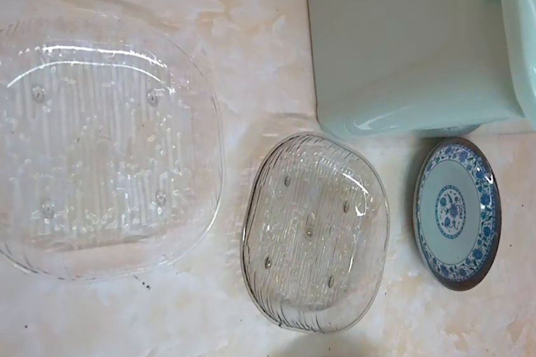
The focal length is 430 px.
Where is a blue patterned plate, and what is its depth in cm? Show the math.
Pixel: (456, 216)
Edges: (457, 138), (457, 289)
Size in pixels = 289 - 138 = 151 px
Actual size: about 15.2 cm
Distance = focal length * actual size / size in pixels = 430 * 15.2 / 151 = 43.3 cm
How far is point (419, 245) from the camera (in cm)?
41.2
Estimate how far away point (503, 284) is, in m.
0.526
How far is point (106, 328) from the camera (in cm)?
26.4
